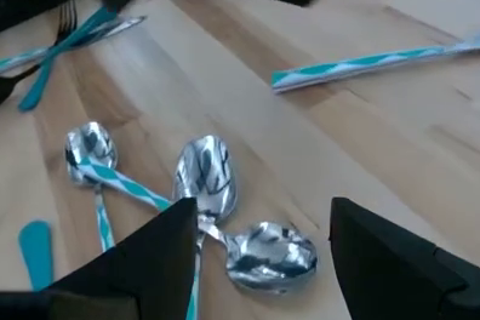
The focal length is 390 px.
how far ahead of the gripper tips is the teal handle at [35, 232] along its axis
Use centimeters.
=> Still 12.0 centimeters.
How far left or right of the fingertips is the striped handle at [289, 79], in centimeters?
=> Something like 3.1 centimeters to the right.
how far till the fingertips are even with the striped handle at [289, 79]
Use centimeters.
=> Estimated 18.5 centimeters.
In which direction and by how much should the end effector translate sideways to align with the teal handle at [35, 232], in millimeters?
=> About 136 millimeters to the left.
